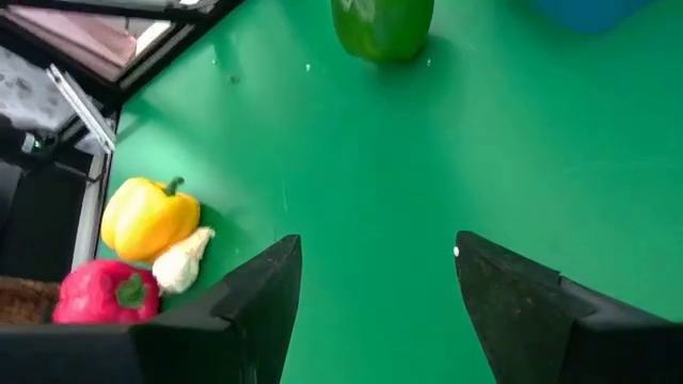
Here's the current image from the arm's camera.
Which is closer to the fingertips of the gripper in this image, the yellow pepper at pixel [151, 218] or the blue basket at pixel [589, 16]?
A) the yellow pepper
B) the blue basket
B
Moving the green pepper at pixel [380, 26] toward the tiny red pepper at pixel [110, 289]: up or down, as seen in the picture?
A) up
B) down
B
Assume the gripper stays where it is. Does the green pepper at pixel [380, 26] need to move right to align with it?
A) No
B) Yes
A
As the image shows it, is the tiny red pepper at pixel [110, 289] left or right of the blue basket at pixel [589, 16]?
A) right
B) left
B
